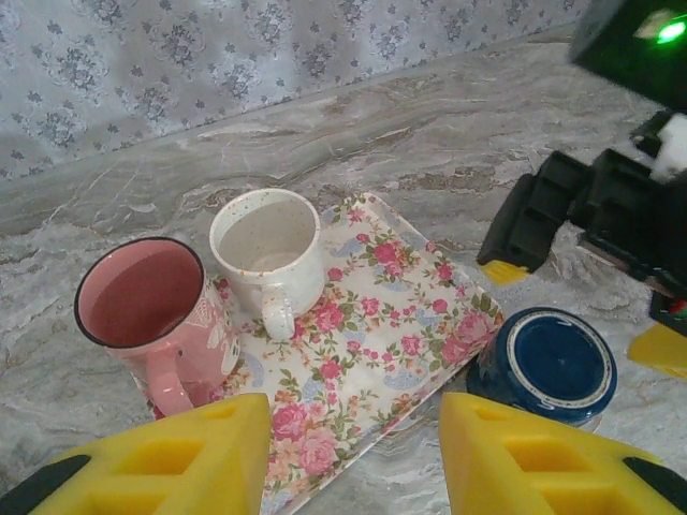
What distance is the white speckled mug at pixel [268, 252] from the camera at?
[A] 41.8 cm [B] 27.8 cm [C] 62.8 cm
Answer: A
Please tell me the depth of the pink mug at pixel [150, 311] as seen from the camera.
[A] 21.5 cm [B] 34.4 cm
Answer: B
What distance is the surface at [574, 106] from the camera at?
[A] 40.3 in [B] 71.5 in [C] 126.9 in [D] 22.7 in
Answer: D
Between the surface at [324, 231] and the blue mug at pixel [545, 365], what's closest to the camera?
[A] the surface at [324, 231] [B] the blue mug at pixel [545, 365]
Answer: B
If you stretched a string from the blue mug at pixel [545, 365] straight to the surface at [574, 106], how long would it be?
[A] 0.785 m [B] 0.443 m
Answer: B
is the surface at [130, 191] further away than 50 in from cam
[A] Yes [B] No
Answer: B
